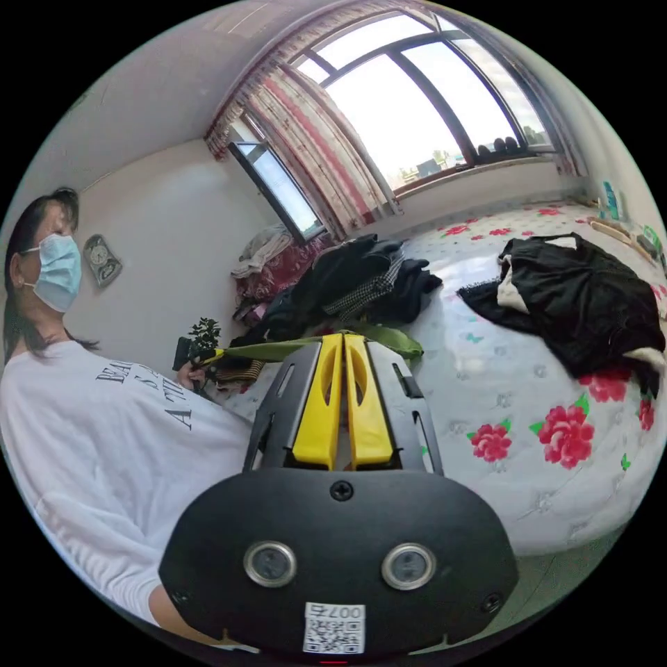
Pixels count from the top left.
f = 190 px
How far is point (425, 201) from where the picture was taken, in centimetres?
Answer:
Approx. 166.6 centimetres
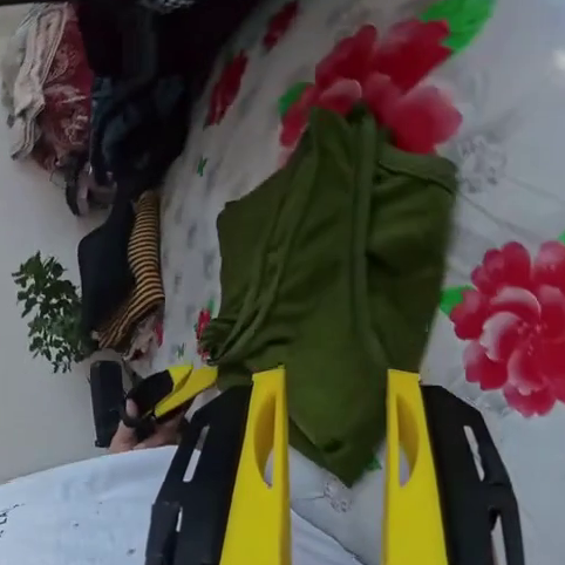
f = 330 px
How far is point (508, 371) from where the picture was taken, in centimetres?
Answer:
Approx. 17.1 centimetres
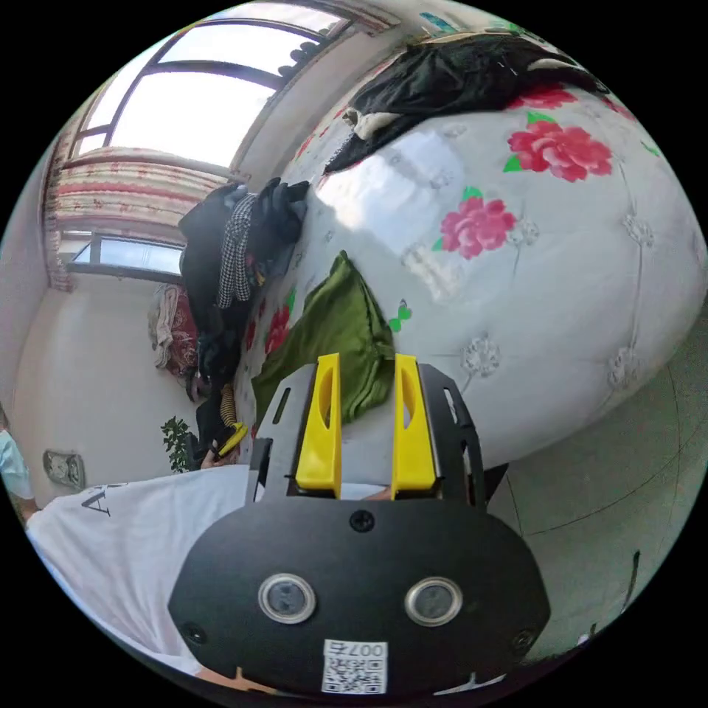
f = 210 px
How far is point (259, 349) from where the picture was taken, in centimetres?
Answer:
Approx. 86.1 centimetres
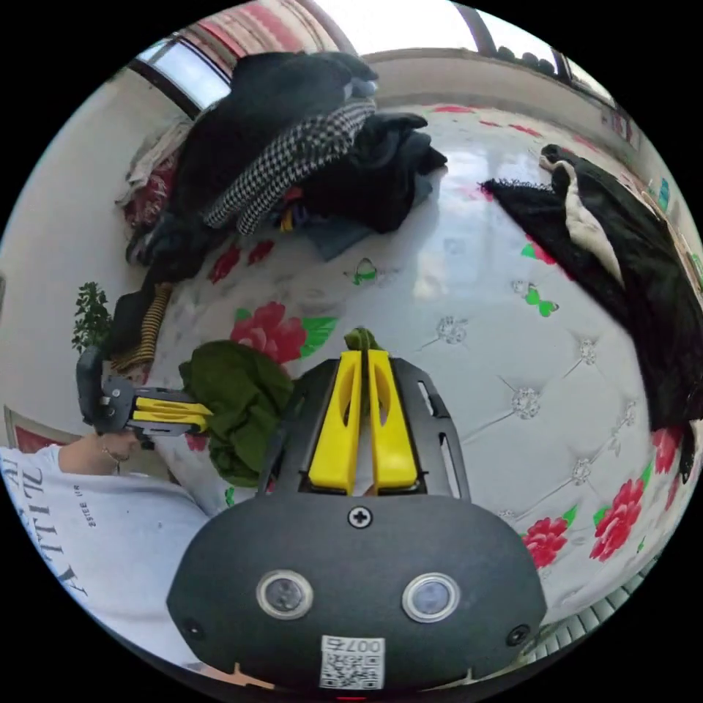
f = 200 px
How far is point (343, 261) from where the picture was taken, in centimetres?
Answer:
Approx. 42.5 centimetres
